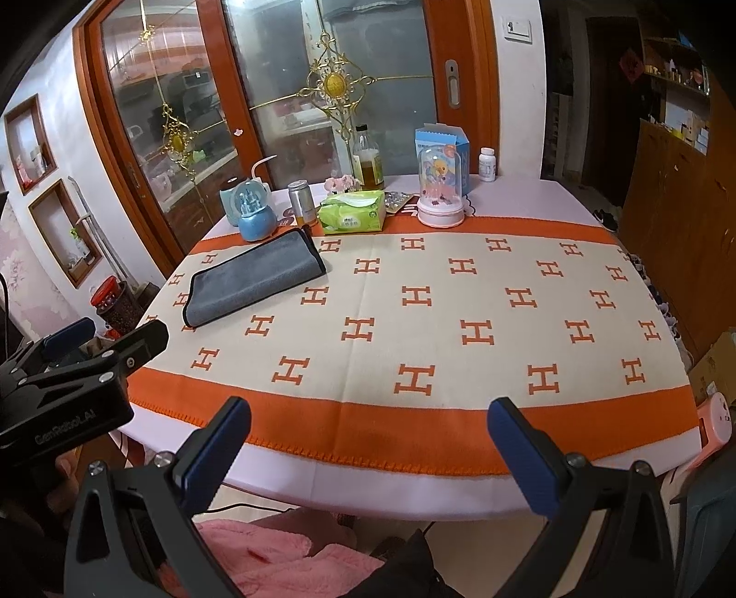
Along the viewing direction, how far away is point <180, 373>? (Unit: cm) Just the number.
40.5

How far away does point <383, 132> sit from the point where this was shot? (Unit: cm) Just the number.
76.2

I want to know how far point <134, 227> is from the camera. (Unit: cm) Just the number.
102.7

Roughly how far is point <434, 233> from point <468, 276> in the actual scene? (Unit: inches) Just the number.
5.9

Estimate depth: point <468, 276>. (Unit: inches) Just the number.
18.1

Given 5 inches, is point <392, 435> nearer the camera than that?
no

